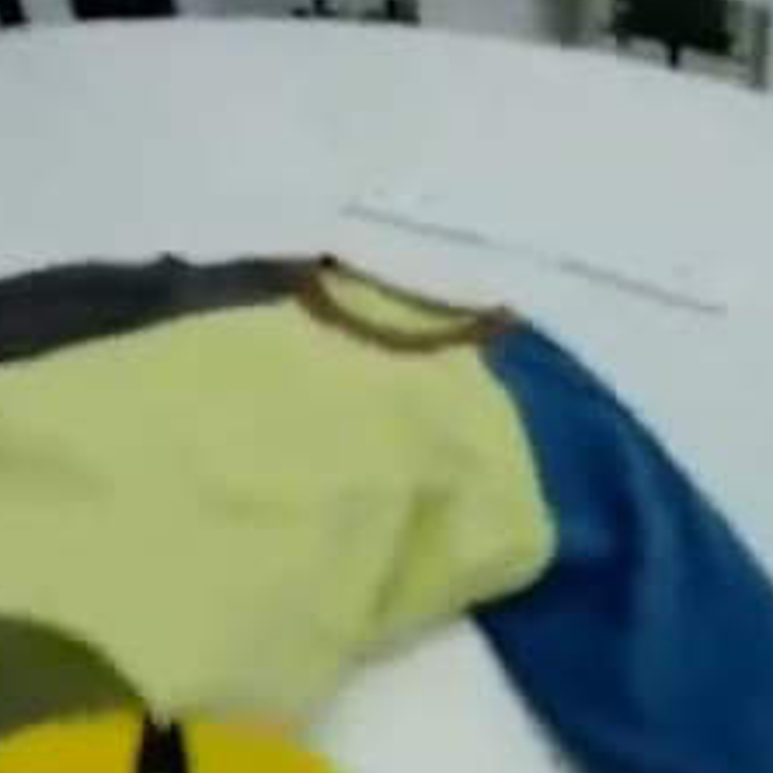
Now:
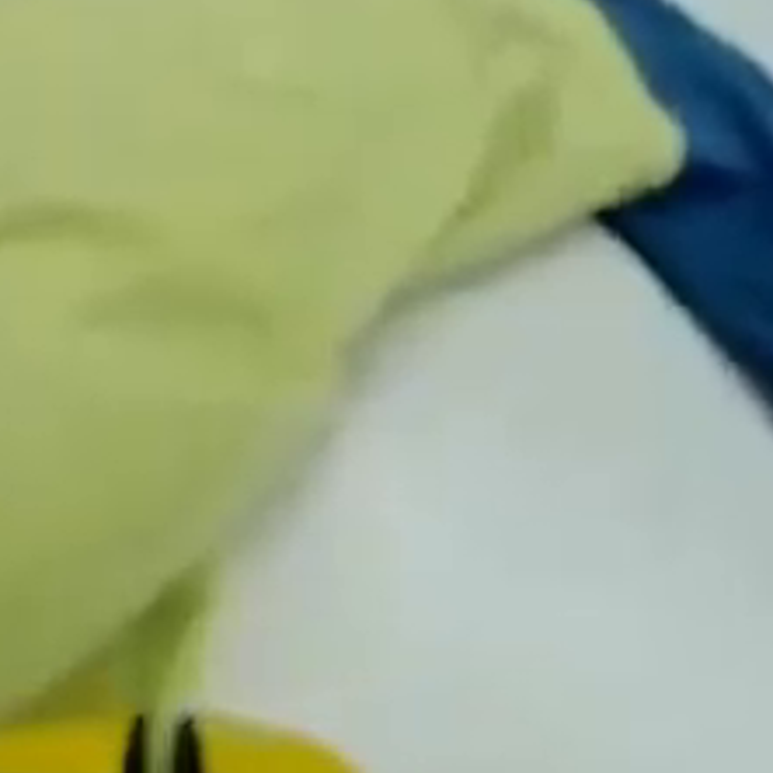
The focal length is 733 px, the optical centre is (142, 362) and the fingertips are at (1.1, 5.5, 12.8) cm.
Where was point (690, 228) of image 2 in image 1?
[542, 619]
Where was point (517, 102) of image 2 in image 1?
[424, 508]
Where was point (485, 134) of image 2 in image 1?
[393, 543]
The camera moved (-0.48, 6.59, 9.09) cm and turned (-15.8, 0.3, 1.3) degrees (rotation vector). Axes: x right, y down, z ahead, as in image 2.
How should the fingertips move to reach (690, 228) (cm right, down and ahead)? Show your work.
In image 1: (542, 619)
Lens distortion: too large to triangulate
Estimated depth ≈ 16.0 cm
Right of the camera ≈ 15.3 cm
Down from the camera ≈ -3.8 cm
Offset = (right, down, depth) - fingertips = (15.3, -3.8, 16.0) - (1.1, 5.5, 12.8) = (14.2, -9.3, 3.2) cm
Between the fingers? no
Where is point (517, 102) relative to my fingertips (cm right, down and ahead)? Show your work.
In image 1: (424, 508)
Lens distortion: too large to triangulate
Estimated depth ≈ 19.4 cm
Right of the camera ≈ 11.5 cm
Down from the camera ≈ -8.0 cm
Offset = (right, down, depth) - fingertips = (11.5, -8.0, 19.4) - (1.1, 5.5, 12.8) = (10.4, -13.5, 6.6) cm
Between the fingers? no
